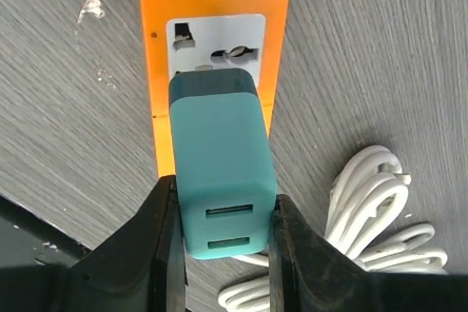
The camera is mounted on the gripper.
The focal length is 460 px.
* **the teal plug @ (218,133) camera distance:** 0.122 m
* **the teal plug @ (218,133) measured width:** 0.025 m
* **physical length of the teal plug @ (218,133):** 0.054 m
